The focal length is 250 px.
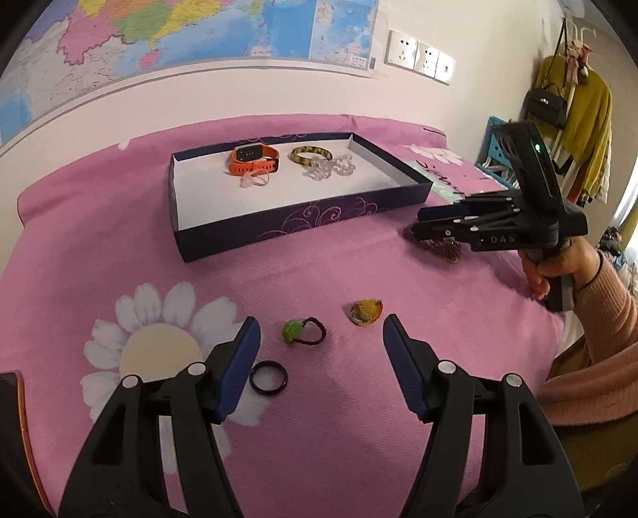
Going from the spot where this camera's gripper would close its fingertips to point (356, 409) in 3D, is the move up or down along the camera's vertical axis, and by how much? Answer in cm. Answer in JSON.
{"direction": "down", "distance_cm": 5.3}

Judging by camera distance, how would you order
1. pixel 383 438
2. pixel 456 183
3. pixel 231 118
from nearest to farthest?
pixel 383 438
pixel 231 118
pixel 456 183

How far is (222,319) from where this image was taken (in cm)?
15.1

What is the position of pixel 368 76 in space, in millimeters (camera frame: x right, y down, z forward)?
(100, -384, 408)

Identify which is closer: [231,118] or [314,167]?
[314,167]

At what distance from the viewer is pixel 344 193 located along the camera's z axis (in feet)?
0.94

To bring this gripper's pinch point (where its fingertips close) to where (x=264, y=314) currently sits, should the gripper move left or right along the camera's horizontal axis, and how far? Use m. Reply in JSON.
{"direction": "left", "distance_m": 0.038}

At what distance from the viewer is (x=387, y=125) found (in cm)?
49.7

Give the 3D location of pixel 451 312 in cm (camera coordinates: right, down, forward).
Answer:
(10.8, 4.5, 17.9)

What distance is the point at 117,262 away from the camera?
16.5 cm

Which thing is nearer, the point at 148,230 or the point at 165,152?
the point at 148,230

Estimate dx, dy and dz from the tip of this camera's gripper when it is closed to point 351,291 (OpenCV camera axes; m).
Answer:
(0.024, -0.009, 0.054)

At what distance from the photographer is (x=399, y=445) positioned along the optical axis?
0.344ft

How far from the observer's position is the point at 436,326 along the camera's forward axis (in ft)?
0.55

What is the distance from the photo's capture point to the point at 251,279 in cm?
17.9

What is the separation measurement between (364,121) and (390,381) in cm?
50.1

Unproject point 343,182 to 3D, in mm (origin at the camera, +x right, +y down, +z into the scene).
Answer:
(29, -97, 306)

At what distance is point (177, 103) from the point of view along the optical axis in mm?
290

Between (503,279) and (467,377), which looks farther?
(503,279)

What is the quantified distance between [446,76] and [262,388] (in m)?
0.77

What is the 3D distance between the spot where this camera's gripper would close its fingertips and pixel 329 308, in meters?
0.04

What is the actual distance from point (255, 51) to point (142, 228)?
0.33m

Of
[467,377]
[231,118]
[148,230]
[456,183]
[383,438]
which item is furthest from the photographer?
[456,183]

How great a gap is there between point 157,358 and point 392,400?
5.86 inches

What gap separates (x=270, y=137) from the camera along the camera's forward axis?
0.33 m

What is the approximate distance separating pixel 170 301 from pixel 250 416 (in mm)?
99

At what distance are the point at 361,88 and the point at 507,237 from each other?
1.450ft
